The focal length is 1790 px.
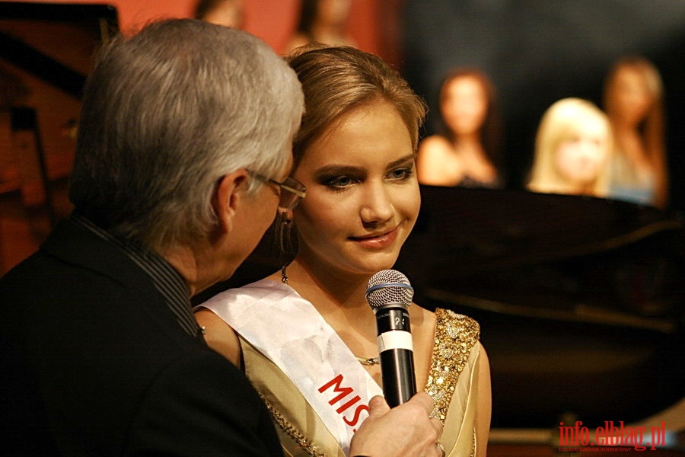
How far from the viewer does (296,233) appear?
3.83 m

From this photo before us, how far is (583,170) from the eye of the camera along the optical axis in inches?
513

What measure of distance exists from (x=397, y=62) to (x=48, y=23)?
30.1ft

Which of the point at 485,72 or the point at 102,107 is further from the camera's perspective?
the point at 485,72

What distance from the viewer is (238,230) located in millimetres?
2730

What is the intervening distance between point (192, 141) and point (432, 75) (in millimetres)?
10984

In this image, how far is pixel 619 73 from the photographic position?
45.5 feet

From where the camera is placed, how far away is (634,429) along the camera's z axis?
671 cm

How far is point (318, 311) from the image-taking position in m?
3.67

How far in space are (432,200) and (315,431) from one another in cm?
337

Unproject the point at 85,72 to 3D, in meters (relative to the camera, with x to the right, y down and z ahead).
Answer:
(-0.59, -0.36, 4.14)

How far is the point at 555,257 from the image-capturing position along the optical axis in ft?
24.2

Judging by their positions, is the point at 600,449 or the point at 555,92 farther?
the point at 555,92

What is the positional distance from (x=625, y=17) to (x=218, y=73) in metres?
11.8

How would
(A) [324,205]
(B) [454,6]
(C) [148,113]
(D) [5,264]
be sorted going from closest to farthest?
(C) [148,113] → (A) [324,205] → (D) [5,264] → (B) [454,6]

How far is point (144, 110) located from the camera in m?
2.45

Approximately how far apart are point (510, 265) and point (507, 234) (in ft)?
0.42

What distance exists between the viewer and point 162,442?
7.30 feet

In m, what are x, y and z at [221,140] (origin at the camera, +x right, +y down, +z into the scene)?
(-0.17, -0.12, 2.49)

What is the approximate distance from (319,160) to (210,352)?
1039mm

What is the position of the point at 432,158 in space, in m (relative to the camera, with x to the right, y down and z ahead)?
(0.64, -0.50, 12.74)

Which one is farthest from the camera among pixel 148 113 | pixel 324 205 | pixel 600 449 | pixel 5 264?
pixel 600 449

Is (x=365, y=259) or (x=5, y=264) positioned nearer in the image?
(x=365, y=259)
